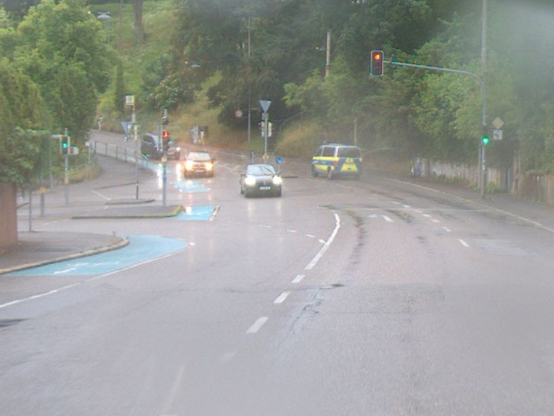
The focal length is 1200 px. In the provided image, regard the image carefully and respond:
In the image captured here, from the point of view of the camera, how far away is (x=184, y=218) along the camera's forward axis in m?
45.8

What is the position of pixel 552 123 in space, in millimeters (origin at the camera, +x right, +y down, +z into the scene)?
(11421, -3354, 48977)

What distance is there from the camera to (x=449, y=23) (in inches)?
2868

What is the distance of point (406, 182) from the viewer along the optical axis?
6753cm

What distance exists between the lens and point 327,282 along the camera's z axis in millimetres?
18477

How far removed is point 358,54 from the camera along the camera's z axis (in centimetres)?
7822

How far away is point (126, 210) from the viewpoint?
51.0 m

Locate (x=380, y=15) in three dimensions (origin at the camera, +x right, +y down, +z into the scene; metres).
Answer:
(6.51, -11.59, 75.53)

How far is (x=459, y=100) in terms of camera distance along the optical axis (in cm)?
6377

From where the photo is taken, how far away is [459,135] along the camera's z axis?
61.9 m

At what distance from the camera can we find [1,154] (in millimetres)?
25820

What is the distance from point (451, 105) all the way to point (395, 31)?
48.9 ft

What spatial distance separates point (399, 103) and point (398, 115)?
955 millimetres

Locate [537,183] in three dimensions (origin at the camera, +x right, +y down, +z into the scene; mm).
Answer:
(11236, -1015, 51117)
